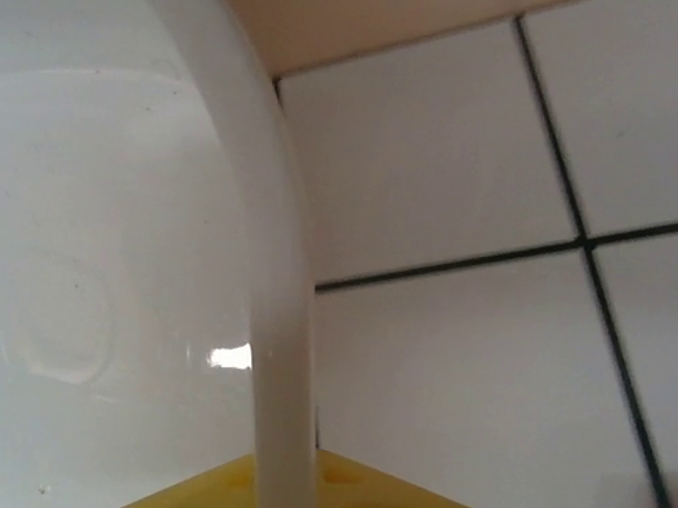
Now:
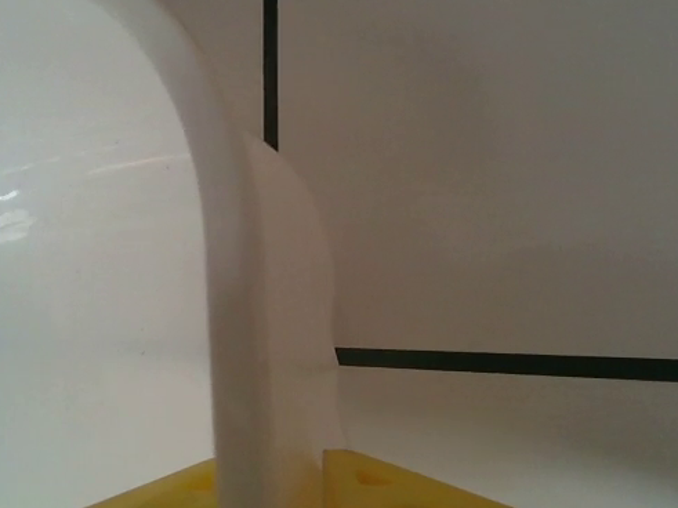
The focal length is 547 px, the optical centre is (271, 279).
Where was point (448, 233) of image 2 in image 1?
out of view
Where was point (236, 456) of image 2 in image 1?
moved
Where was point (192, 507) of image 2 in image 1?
on the gripper
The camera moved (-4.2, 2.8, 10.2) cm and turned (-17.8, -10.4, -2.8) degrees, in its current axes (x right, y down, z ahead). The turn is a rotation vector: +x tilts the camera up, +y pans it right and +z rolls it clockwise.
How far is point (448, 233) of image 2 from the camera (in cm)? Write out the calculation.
In image 1: out of view, so can't triangulate
Estimated depth: about 11.3 cm
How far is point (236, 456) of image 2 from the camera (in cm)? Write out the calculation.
In image 1: it moved, so can't triangulate
Estimated depth: about 6.4 cm
